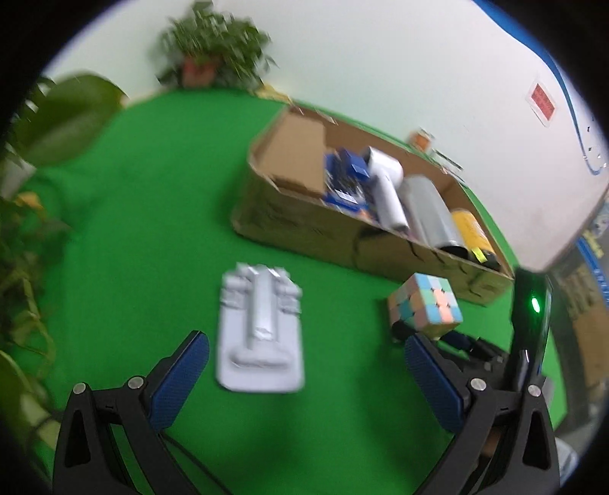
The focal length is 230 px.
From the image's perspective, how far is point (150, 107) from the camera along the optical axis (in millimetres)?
469

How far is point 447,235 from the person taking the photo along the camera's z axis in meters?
0.266

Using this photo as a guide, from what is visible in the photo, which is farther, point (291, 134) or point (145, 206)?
point (291, 134)

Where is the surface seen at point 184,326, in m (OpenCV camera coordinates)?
(-0.105, 0.056, 0.176)

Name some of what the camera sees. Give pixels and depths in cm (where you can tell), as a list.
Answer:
- box [312,229]: 23.2 cm
- green cloth [133,190]: 25.5 cm
- green light [534,304]

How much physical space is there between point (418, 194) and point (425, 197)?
1.3cm

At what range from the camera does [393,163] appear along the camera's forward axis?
321 millimetres

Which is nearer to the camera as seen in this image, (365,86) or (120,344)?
(120,344)

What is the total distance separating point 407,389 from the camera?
203 mm

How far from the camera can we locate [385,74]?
701mm

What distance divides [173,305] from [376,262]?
8.61 inches

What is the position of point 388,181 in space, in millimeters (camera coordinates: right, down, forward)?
(118, -115, 306)

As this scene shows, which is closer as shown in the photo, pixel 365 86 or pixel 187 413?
pixel 187 413

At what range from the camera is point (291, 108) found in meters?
0.425

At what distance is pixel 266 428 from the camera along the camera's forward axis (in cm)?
14.7

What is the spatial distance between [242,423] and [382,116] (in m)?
1.120

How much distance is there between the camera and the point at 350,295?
25.9 cm

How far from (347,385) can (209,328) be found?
0.442ft
